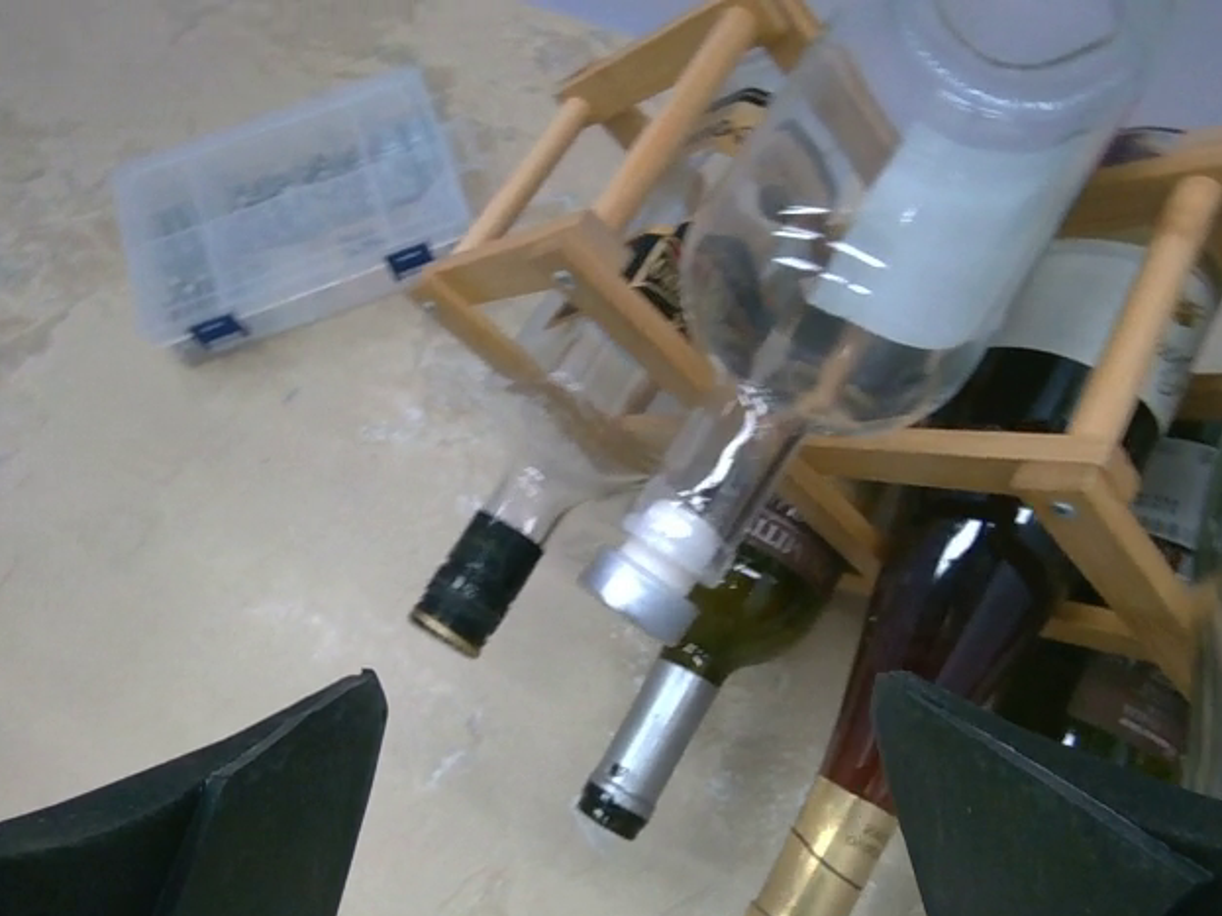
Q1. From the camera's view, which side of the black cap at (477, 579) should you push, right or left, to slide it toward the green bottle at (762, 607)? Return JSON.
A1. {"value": "left"}

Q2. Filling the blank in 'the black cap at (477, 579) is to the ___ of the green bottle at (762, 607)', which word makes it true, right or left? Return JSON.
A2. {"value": "left"}

